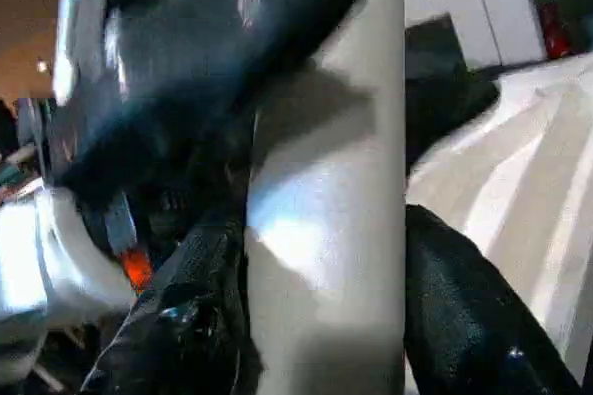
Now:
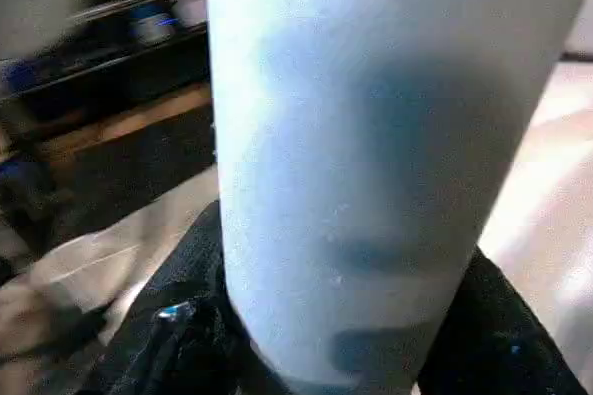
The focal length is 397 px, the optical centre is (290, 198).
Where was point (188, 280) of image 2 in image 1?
[192, 282]
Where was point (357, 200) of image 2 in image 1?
[255, 201]
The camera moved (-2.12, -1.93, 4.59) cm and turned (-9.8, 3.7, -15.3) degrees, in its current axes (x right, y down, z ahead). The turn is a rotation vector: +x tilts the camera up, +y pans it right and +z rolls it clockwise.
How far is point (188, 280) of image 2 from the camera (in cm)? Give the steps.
In image 1: (192, 282)
Lens distortion: small
Without the rotation = (192, 282) rotated by (9.8, -3.7, 15.3) degrees = (156, 182)
Disparity in y = 182 - 280 = -98 px
Pixels from centre = 182 - 198 = -16 px
Depth = (focal length * move down - pixels from centre * move ahead) / disparity = (397 * (-1.93) - (-16) * 4.59) / (-98) = (-766.21 - (-73.44)) / (-98) = -692.77 / (-98) = 7.1 cm
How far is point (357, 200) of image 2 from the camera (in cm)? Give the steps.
In image 1: (255, 201)
Lens distortion: small
Without the rotation = (255, 201) rotated by (9.8, -3.7, 15.3) degrees = (238, 120)
Disparity in x = 238 - 357 = -119 px
Pixels from centre = 238 - 290 = -52 px
Depth = (focal length * move right - pixels from centre * move ahead) / disparity = (397 * (-2.12) - (-52) * 4.59) / (-119) = (-841.64 - (-238.68)) / (-119) = -602.96 / (-119) = 5.1 cm
